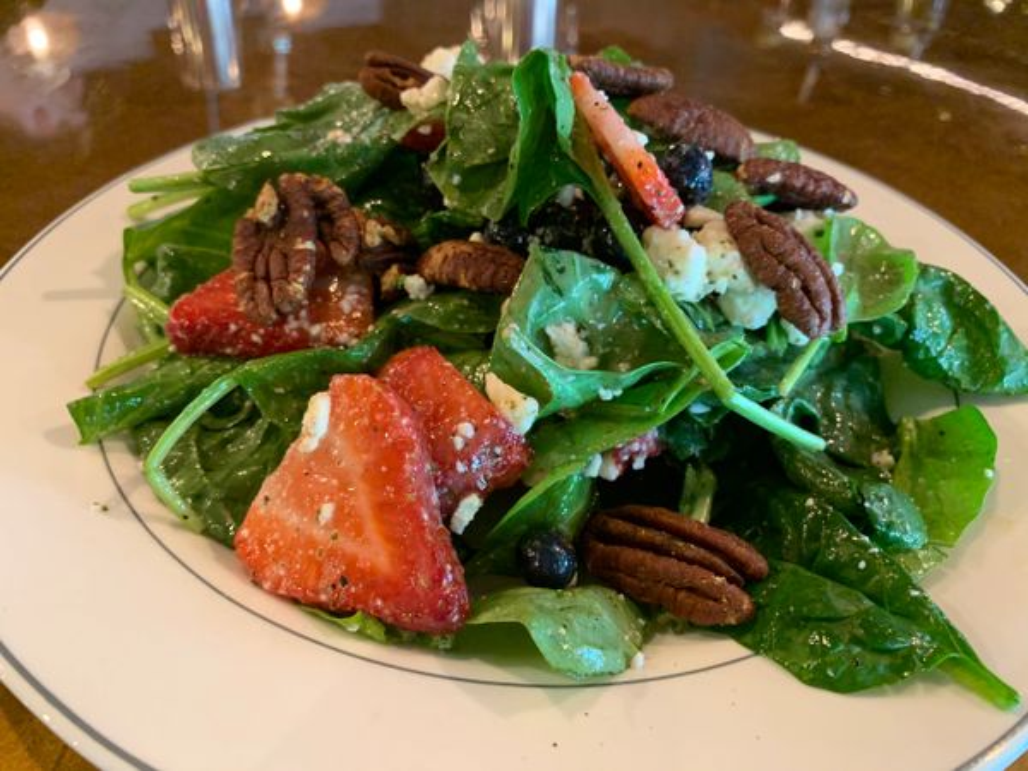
Give me the width of the strawberry @ (x=358, y=516), please.
0.034 meters
Ignore everything else; how wide is the pecan half @ (x=674, y=562)?
0.016 meters
Before I pick it up, is the blueberry @ (x=547, y=559) wider than 0.03 meters?
Nope
How far off is the strawberry @ (x=358, y=516) from whoever took this picture?
0.261 meters
The length of the pecan half @ (x=674, y=562) is what?
0.032 meters
